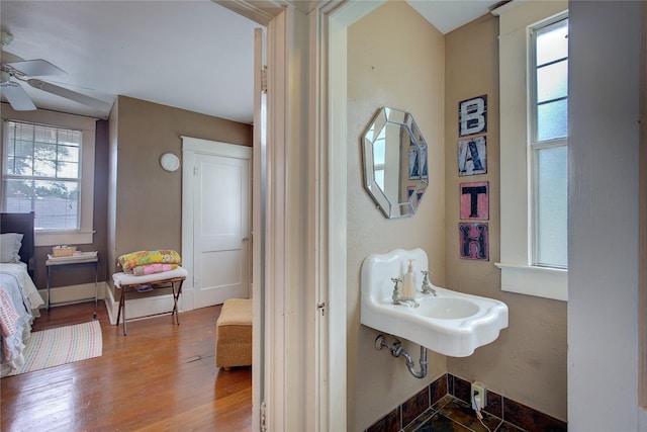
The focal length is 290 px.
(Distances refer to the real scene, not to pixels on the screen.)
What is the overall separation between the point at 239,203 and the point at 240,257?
2.41 ft

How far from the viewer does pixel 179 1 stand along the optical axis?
5.68 ft

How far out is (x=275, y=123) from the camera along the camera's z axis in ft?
3.63

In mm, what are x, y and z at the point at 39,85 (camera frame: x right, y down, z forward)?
(-2155, -991, 2240)

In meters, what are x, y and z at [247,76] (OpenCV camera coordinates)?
(-0.70, -1.28, 2.71)

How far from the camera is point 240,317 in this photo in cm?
220

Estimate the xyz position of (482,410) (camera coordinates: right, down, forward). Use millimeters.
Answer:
(908, 1107, 1682)

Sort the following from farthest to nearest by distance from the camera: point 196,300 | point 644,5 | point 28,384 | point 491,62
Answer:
point 196,300 > point 28,384 > point 491,62 > point 644,5

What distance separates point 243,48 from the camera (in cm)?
225

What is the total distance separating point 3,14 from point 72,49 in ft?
1.38

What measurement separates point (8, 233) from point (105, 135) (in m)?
1.57

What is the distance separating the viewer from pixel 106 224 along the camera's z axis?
3934 mm

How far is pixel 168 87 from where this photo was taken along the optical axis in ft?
9.74

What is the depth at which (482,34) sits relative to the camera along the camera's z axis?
1.72 metres

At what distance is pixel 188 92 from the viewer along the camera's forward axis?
10.1 feet

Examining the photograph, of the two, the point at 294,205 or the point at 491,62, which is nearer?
the point at 294,205

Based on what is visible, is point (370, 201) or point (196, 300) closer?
point (370, 201)

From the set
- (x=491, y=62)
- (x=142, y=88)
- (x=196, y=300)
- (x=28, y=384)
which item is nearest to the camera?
(x=491, y=62)

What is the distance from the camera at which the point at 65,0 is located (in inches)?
68.7

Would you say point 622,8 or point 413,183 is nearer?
point 622,8

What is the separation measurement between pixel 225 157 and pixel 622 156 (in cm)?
398

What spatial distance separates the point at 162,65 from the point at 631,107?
302 centimetres

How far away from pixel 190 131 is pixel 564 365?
13.1ft
